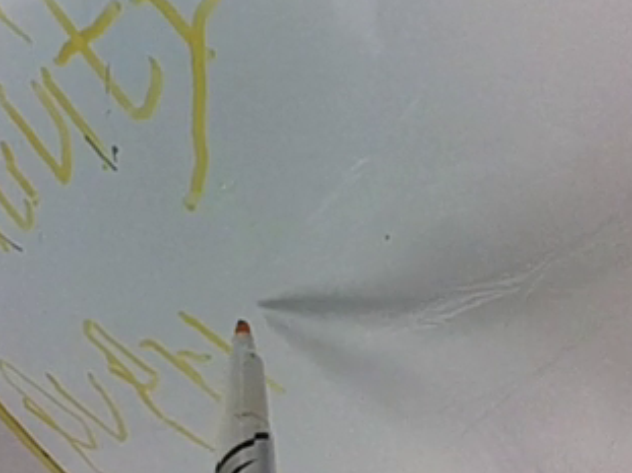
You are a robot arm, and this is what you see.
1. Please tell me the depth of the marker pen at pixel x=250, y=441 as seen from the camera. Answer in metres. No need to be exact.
0.11
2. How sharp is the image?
The image is rather soft and grainy, with little fine detail.
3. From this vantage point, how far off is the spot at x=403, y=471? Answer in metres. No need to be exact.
0.18
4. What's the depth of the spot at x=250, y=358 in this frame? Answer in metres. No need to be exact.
0.14
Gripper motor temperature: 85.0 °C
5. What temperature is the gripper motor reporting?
The gripper motor is reporting 85.0 °C.
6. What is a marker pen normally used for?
It is normally used for writing or drawing on a surface.
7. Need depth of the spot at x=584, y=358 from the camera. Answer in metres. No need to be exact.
0.14
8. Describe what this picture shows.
A white marker with an orange-red tip points at a pale surface that has yellow handwriting on it and shadows falling across it.
